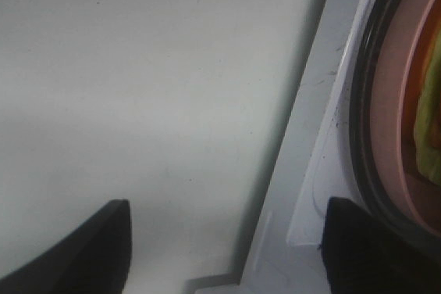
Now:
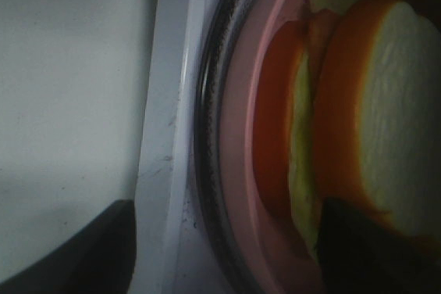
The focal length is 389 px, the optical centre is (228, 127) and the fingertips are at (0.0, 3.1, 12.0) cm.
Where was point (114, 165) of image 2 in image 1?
[279, 75]
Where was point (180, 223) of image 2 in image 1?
[331, 120]
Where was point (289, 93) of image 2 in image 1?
[433, 41]
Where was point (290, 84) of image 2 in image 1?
[435, 34]
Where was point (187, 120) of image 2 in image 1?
[352, 49]
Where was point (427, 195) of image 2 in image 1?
out of view
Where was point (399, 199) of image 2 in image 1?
out of view
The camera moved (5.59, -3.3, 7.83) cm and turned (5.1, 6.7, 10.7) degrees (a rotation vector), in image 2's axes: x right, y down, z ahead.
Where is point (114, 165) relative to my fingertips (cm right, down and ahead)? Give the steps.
Same point in image 1: (279, 75)
Lens distortion: small
With the camera's turn undone = (279, 75) rotated by (-5.1, -6.7, -10.7) degrees = (226, 106)
Disparity in x = 226 − 114 = 112 px
Pixels from centre = 226 − 228 = -2 px
Depth = (focal length × move right − pixels from centre × move ahead) ÷ disparity = (389 × 5.59 − (-2) × 7.83) ÷ 112 = (2174.51 − (-15.66)) ÷ 112 = 2190.17 ÷ 112 = 19.6 cm
Right of the camera = (x − centre x) × depth ÷ focal length = (114 − 228) × 19.6 ÷ 389 = -5.7 cm
Down from the camera = (y − centre y) × depth ÷ focal length = (165 − 127) × 19.6 ÷ 389 = 1.9 cm
From the fingertips = (right, down, depth) − fingertips = (-5.7, 1.9, 19.6) − (0.0, 3.1, 12.0) = (-5.7, -1.2, 7.6) cm
Is that point where the fingertips would close? no
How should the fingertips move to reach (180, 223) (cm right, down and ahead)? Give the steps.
Same point in image 1: (331, 120)
Lens distortion: small
With the camera's turn undone = (331, 120) rotated by (-5.1, -6.7, -10.7) degrees = (284, 140)
Disparity in x = 284 − 180 = 104 px
Pixels from centre = 284 − 228 = 56 px
Depth = (focal length × move right − pixels from centre × move ahead) ÷ disparity = (389 × 5.59 − 56 × 7.83) ÷ 104 = (2174.51 − 438.48) ÷ 104 = 1736.03 ÷ 104 = 16.7 cm
Right of the camera = (x − centre x) × depth ÷ focal length = (180 − 228) × 16.7 ÷ 389 = -2.1 cm
Down from the camera = (y − centre y) × depth ÷ focal length = (223 − 127) × 16.7 ÷ 389 = 4.1 cm
From the fingertips = (right, down, depth) − fingertips = (-2.1, 4.1, 16.7) − (0.0, 3.1, 12.0) = (-2.1, 1.0, 4.7) cm
Is that point where the fingertips would close? no
